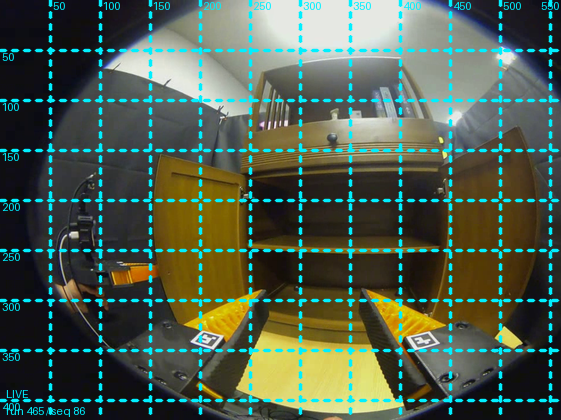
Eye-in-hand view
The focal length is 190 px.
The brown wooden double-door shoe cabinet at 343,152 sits 439 mm from the camera.
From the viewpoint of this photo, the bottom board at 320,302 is 636 mm away.
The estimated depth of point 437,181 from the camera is 366 mm.
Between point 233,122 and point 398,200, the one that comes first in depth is point 398,200.
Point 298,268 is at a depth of 870 mm.
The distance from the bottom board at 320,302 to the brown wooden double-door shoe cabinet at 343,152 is 613 mm.
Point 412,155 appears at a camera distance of 360 mm.
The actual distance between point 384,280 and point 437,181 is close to 573 mm.
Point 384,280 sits 703 mm from the camera.
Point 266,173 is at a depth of 537 mm.
